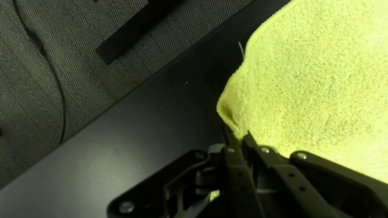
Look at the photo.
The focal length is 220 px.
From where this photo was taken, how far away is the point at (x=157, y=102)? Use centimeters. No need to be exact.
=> About 19 cm from the camera.
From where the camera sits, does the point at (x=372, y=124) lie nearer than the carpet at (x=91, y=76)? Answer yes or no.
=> yes
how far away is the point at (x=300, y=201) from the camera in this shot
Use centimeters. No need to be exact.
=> Roughly 8 cm.
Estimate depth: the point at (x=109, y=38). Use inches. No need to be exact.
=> Close to 37 in.
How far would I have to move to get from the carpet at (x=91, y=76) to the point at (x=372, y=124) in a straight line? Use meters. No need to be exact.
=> That's roughly 1.02 m.
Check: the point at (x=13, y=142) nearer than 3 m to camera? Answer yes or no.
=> yes
